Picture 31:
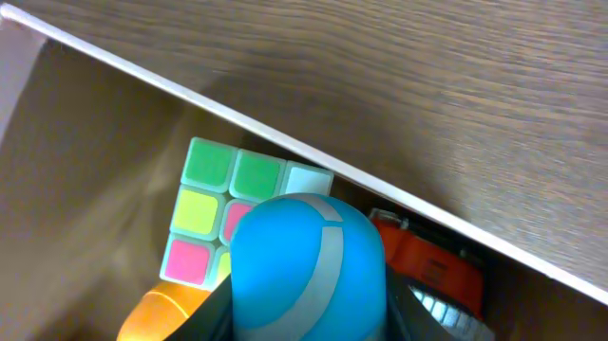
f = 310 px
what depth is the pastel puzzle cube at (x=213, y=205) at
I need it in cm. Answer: 12.2
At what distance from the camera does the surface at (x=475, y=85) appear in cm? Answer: 16.7
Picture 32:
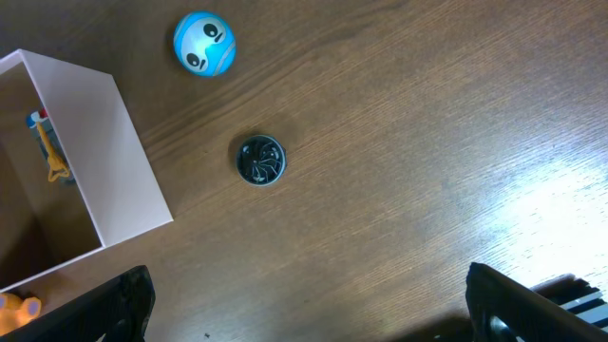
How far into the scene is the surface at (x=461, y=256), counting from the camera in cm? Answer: 31.6
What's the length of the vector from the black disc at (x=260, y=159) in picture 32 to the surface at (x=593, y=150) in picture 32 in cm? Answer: 31.7
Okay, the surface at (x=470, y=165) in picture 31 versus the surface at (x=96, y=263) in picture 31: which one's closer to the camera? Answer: surface at (x=470, y=165) in picture 31
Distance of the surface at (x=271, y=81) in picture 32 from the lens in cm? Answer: 33.3
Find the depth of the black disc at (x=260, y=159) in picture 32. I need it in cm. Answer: 31.7
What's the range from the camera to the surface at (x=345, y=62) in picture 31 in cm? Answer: 17.7
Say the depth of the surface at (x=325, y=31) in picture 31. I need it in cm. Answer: 17.8
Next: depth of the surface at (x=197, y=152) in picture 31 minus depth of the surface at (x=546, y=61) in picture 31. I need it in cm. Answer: -4.0
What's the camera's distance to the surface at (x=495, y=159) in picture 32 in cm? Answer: 30.2
